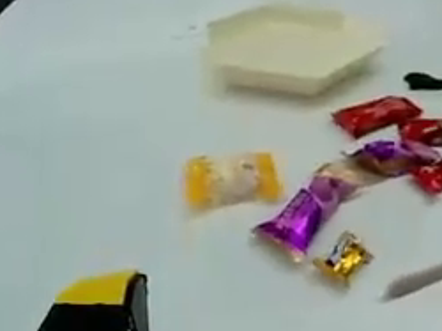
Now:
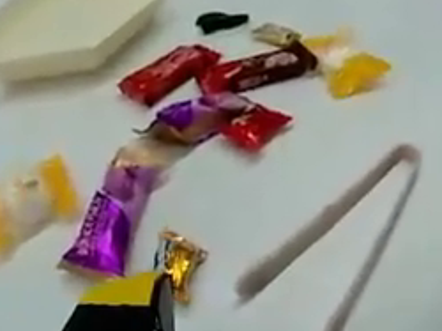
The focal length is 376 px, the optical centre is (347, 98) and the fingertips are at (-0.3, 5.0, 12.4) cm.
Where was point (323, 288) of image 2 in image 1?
out of view
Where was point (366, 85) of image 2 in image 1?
out of view
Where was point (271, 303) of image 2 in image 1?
[407, 306]
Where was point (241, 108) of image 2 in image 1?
[431, 159]
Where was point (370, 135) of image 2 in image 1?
out of view
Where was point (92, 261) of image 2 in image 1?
[284, 235]
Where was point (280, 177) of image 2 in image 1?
out of view
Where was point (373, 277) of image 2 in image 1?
out of view
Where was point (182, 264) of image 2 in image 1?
[355, 258]
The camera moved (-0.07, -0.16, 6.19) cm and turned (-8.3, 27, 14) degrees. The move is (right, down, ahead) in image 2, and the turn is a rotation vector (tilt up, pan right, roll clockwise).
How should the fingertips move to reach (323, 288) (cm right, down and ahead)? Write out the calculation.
In image 1: out of view, so can't triangulate
Depth by eye ~ 16.8 cm
Right of the camera ~ -1.2 cm
Down from the camera ~ 9.3 cm
From the fingertips = (right, down, depth) - fingertips = (-1.2, 9.3, 16.8) - (-0.3, 5.0, 12.4) = (-0.9, 4.3, 4.4) cm
Would closing now pinch that exact spot? no
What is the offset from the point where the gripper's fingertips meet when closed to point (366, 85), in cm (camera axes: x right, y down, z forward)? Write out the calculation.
In image 1: out of view, so can't triangulate
Depth by eye ~ 30.8 cm
Right of the camera = (x - centre x) * depth / focal length = (366 - 347) * 30.8 / 376 = 1.6 cm
Down from the camera = (y - centre y) * depth / focal length = (85 - 98) * 30.8 / 376 = -1.1 cm
From the fingertips = (right, down, depth) - fingertips = (1.6, -1.1, 30.8) - (-0.3, 5.0, 12.4) = (1.9, -6.1, 18.4) cm
Would closing now pinch that exact spot? no
